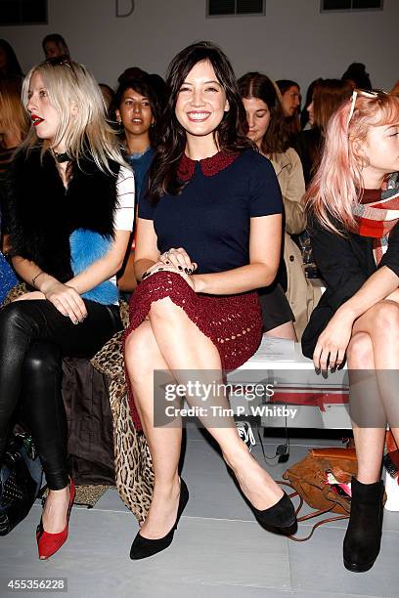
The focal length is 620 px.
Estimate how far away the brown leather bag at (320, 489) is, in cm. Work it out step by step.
Endpoints: (309, 450), (309, 539)
True size ≈ 29.2 cm
Apparent size = 539 - 450 = 89 px
Distance = focal length * true size / apparent size = 620 * 29.2 / 89 = 203.4 cm
